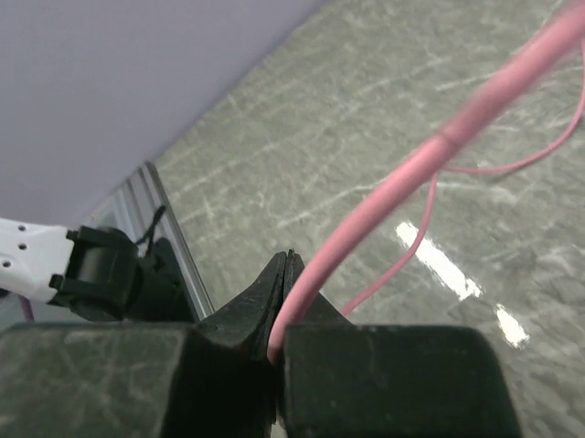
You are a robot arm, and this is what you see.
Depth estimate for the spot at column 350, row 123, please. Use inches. 18.0 in
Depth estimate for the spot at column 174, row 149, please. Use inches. 24.7 in
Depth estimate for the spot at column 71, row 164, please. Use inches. 23.2 in
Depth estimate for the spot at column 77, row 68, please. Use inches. 20.1 in
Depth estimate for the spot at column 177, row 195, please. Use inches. 22.2 in
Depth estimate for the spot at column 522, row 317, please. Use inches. 10.9 in
